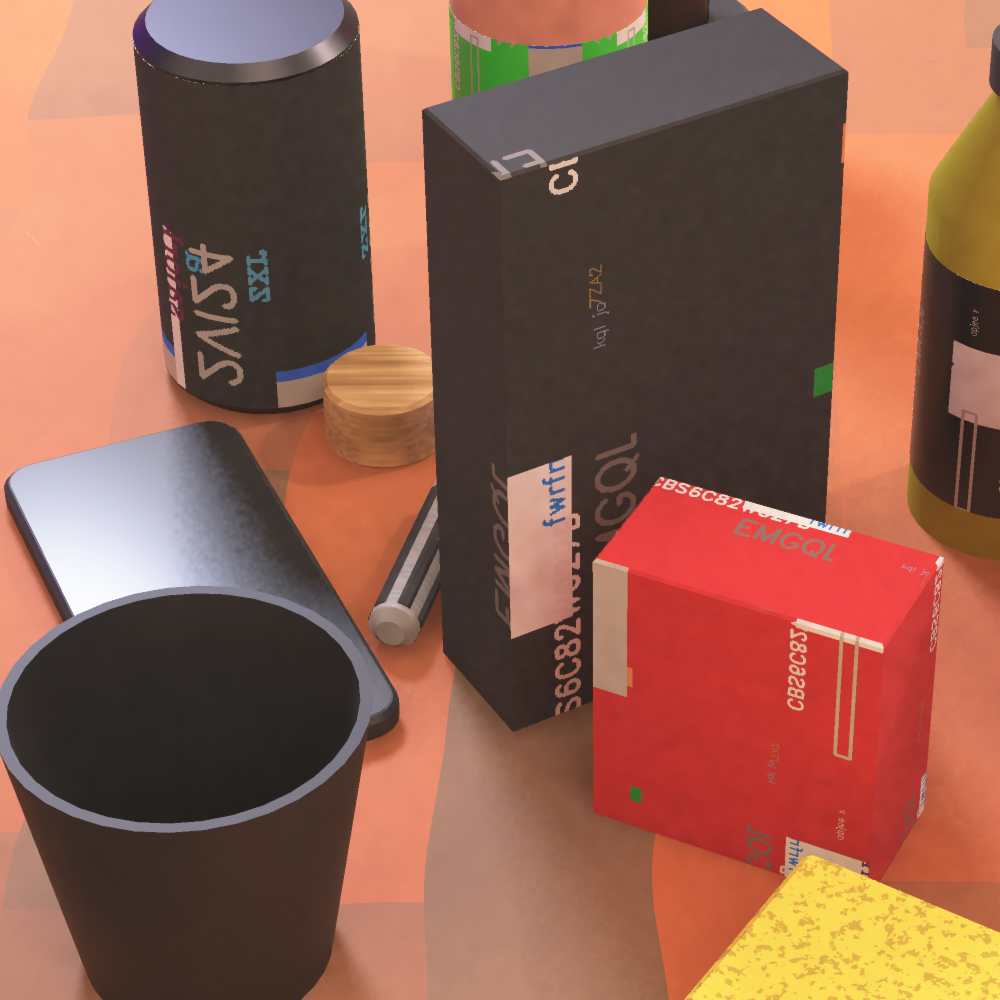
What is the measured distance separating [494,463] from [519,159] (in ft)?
0.289

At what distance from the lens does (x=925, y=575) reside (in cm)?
77.6

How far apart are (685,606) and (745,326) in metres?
0.086

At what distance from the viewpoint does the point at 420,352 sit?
96.8 centimetres

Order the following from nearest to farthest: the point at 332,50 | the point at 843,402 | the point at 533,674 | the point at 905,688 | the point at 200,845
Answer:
the point at 200,845 < the point at 905,688 < the point at 533,674 < the point at 332,50 < the point at 843,402

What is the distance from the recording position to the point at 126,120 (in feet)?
3.697

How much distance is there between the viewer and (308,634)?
77.8cm

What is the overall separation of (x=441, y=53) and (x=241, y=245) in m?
0.243

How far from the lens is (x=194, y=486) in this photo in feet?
3.080

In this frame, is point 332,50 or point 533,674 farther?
point 332,50

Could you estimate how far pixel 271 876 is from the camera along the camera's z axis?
0.738 m

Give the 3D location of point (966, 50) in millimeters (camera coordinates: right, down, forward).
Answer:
(168, -162, 1155)

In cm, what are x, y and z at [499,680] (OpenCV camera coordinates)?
(0.0, 4.8, 85.7)

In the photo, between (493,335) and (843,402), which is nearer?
(493,335)

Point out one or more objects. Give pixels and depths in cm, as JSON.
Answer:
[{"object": "cylinder", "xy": [380, 406], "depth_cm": 94.6}, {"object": "box", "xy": [622, 322], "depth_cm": 80.1}]

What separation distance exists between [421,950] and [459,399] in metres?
0.140

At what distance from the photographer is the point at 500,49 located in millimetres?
957

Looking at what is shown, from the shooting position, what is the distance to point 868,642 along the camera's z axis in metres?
0.757
